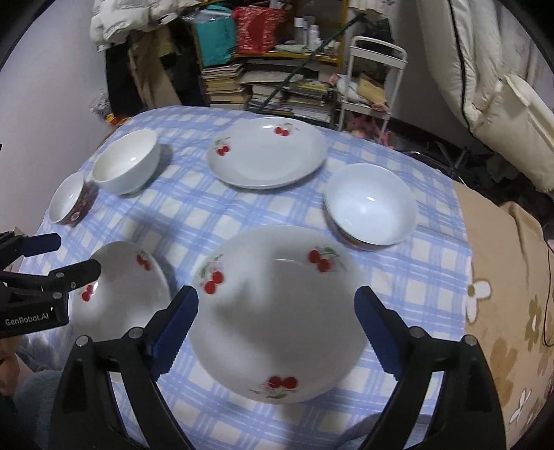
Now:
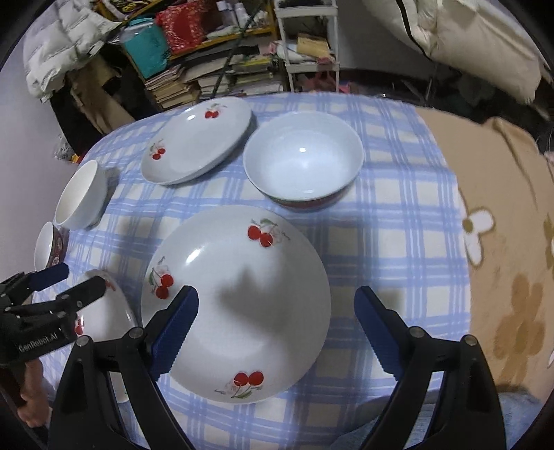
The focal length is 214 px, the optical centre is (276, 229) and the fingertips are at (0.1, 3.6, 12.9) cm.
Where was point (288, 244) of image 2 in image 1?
[344, 275]
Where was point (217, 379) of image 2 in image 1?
[252, 379]
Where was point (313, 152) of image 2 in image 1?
[377, 203]
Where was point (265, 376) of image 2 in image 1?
[299, 382]
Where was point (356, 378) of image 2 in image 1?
[368, 394]
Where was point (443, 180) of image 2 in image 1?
[462, 251]
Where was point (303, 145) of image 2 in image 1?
[372, 195]
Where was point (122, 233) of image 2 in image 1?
[168, 215]
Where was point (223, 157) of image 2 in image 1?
[296, 180]
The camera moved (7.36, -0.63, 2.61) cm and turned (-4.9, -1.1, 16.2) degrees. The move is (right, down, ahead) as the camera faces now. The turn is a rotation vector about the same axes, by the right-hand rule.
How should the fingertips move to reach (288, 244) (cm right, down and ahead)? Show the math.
Match in image 1: (344, 275)
Lens distortion: small
Corrected for the turn = (344, 275) rotated by (4.9, 1.1, -16.2) degrees = (355, 235)
Shift in x = 355 - 288 = 67 px
Pixels from centre = 355 - 276 = 79 px
Depth = (focal length * move right - pixels from centre * move ahead) / shift = (214 * 7.36 - 79 * 2.61) / 67 = (1575.04 - 206.19) / 67 = 1368.85 / 67 = 20.4 cm
Right of the camera = (x - centre x) * depth / focal length = (288 - 276) * 20.4 / 214 = 1.1 cm
Down from the camera = (y - centre y) * depth / focal length = (244 - 229) * 20.4 / 214 = 1.4 cm
Offset = (right, down, depth) - fingertips = (1.1, 1.4, 20.4) - (0.1, 3.6, 12.9) = (1.0, -2.2, 7.5) cm
Between the fingers? no
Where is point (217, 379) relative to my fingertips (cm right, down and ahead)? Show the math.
Match in image 1: (252, 379)
Lens distortion: too large to triangulate
Depth: about 15.8 cm
Right of the camera: about -5.4 cm
Down from the camera: about 13.9 cm
Offset = (right, down, depth) - fingertips = (-5.4, 13.9, 15.8) - (0.1, 3.6, 12.9) = (-5.5, 10.3, 2.9) cm
Between the fingers? no
